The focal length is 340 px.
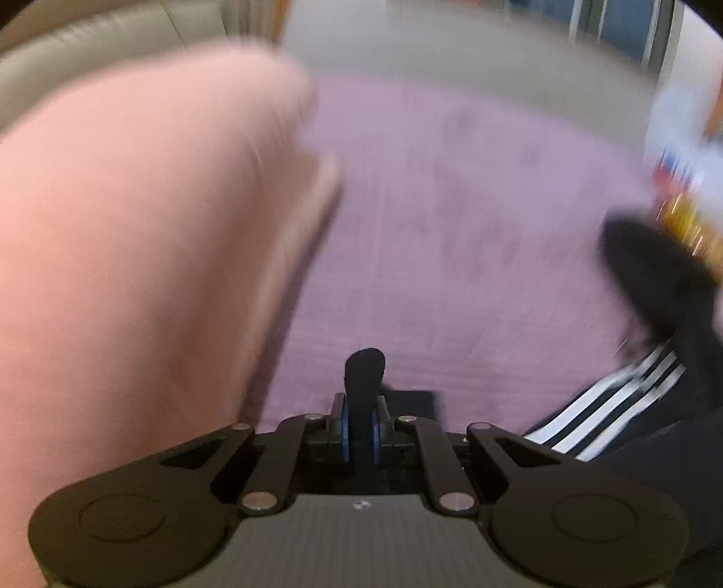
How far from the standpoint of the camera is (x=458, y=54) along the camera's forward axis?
1115mm

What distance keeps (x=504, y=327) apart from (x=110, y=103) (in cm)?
32.9

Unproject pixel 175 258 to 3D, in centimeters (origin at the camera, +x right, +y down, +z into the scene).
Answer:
(-7.3, -2.4, 12.0)

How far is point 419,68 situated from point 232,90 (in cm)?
146.3

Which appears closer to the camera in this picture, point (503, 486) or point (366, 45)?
point (503, 486)

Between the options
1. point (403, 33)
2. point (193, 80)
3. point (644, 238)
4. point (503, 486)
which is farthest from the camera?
point (403, 33)

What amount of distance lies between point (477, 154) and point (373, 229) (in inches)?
11.78

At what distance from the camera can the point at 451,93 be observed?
77.3cm

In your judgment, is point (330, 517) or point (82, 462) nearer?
point (330, 517)

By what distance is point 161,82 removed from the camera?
0.145 meters

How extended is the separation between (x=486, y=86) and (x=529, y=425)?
156.6 cm

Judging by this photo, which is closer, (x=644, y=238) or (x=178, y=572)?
(x=178, y=572)

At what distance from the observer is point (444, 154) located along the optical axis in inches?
18.54

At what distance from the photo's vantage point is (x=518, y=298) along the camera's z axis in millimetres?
291

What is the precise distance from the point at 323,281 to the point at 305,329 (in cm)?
5.2

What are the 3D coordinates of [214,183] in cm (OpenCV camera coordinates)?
(-6.7, -6.3, 14.0)

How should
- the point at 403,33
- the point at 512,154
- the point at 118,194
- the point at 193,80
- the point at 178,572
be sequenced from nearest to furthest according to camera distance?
1. the point at 178,572
2. the point at 118,194
3. the point at 193,80
4. the point at 512,154
5. the point at 403,33

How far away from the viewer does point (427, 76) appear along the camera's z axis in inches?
48.04

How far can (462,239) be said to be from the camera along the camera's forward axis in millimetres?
338

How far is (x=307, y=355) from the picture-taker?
23.8 centimetres

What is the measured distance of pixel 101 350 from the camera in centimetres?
8.8

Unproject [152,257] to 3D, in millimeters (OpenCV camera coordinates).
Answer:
(-77, -23, 110)

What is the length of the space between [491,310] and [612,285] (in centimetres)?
19.7
